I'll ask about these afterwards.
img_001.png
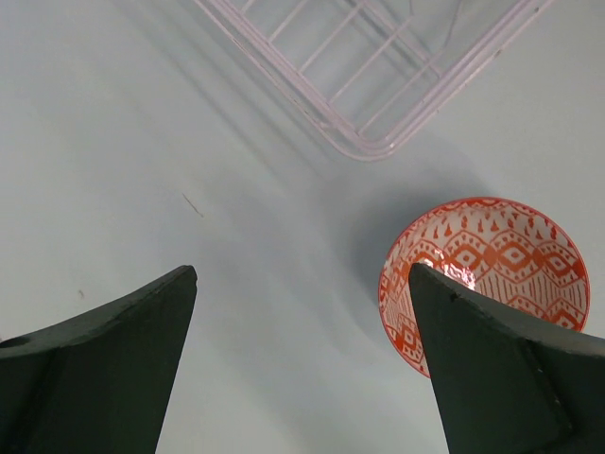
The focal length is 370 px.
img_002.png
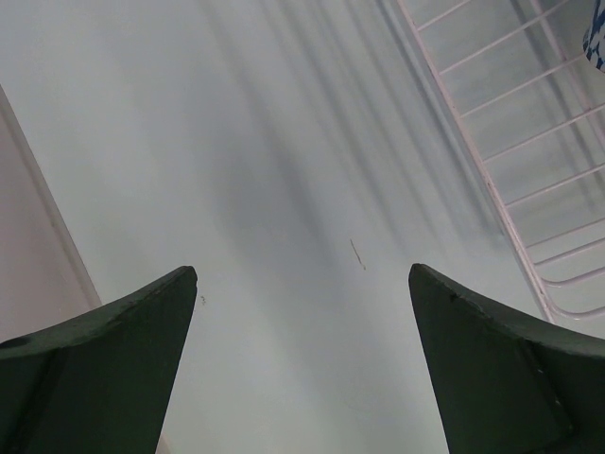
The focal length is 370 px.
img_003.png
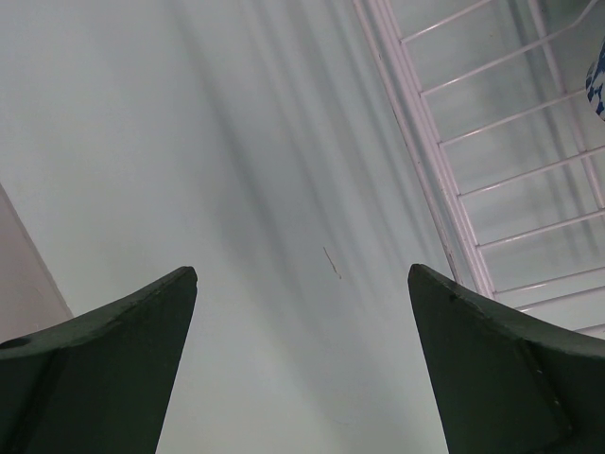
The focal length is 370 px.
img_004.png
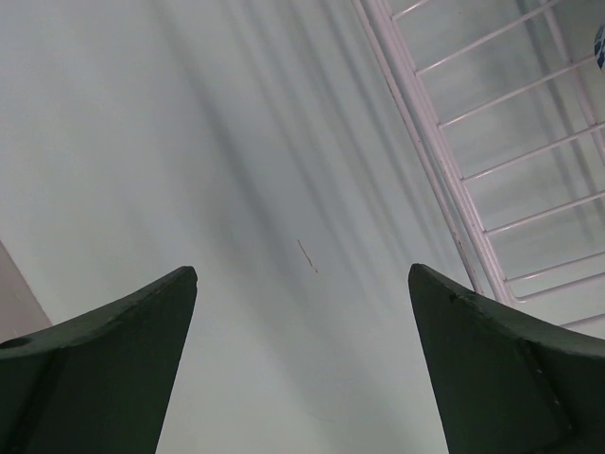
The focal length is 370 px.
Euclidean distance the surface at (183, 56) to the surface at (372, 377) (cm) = 22.9
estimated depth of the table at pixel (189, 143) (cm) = 23.4
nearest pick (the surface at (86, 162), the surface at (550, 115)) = surface at (550, 115)
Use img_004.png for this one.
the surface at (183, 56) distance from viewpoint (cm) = 22.1
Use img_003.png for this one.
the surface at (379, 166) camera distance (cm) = 21.4
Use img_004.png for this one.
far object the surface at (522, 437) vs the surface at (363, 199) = surface at (363, 199)
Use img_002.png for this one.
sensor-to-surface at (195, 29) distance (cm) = 26.7
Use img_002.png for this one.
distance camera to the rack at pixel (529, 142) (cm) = 21.6
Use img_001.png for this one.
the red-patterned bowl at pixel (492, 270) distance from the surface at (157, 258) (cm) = 26.3
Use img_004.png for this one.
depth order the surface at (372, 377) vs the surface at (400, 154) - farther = surface at (372, 377)
